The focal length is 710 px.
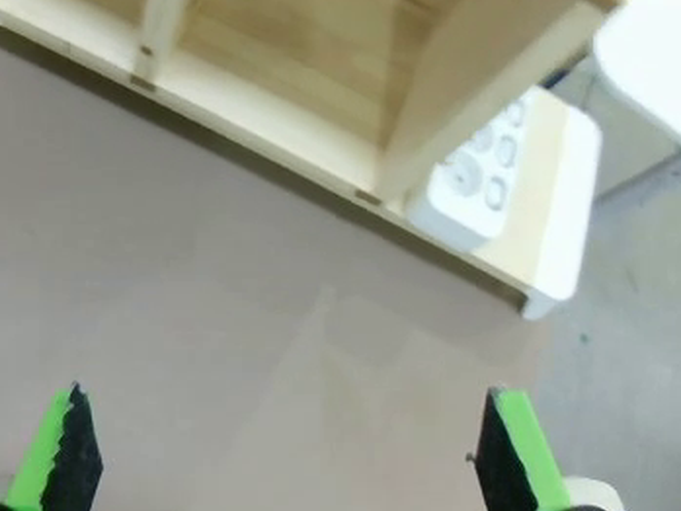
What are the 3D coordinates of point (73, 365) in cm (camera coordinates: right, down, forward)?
(-19.2, 8.2, 48.2)

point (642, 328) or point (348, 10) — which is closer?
point (348, 10)

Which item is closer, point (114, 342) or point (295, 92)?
point (114, 342)

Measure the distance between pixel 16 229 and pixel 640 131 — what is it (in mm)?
2030

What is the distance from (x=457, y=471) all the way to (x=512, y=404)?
47.8cm

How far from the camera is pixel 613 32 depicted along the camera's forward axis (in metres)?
0.826

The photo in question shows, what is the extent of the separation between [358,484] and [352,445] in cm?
3.2

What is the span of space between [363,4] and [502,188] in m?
0.195

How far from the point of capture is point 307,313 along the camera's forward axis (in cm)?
56.2

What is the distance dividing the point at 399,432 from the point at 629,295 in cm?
156.7

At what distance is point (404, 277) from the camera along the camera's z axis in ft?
1.974

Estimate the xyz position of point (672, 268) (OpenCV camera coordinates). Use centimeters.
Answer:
(102.7, 5.1, 202.3)

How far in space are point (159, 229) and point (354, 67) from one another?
203 millimetres

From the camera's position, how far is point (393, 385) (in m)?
0.573

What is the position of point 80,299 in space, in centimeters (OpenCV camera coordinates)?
(-19.1, 3.4, 49.8)

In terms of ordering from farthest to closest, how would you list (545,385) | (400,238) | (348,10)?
1. (545,385)
2. (400,238)
3. (348,10)

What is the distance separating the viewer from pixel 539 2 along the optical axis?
35.4 centimetres

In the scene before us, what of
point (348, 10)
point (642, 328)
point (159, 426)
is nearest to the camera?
point (159, 426)

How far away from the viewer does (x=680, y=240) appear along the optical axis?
2073mm

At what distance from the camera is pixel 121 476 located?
0.475 metres

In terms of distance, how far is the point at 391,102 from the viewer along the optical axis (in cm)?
55.9

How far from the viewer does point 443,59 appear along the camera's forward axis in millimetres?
497

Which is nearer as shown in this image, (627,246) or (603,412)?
(603,412)
